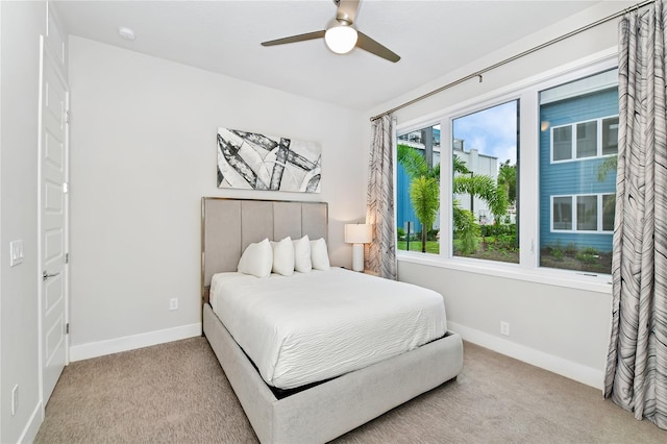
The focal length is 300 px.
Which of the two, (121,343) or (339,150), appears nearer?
(121,343)

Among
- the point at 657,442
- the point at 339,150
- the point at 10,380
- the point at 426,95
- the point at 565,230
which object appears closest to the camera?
the point at 10,380

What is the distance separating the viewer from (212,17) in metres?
2.41

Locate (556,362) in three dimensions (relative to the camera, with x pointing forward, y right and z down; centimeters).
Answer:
(244, 181, 114)

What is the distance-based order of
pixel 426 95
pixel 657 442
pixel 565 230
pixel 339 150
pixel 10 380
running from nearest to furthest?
pixel 10 380 → pixel 657 442 → pixel 565 230 → pixel 426 95 → pixel 339 150

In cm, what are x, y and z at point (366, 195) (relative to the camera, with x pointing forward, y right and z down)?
(455, 50, -40)

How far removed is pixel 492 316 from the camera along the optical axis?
9.48 ft

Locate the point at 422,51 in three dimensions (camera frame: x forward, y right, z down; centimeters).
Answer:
(289, 86, -164)

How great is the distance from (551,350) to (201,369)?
2.90 metres

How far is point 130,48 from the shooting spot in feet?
9.35

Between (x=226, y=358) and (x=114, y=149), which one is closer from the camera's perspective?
(x=226, y=358)

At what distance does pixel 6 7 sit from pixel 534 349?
160 inches

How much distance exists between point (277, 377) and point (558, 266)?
8.25ft

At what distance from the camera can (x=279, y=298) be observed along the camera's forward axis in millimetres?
2129

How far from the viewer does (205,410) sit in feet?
6.41

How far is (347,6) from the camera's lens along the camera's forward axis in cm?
180

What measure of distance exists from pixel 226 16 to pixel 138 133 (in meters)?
1.41

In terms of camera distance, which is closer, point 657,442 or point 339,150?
point 657,442

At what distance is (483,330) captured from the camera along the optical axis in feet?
9.75

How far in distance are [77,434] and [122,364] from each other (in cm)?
89

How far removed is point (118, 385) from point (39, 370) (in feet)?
1.88

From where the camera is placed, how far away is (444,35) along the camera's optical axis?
2.65m

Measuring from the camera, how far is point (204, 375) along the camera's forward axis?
2.39 meters
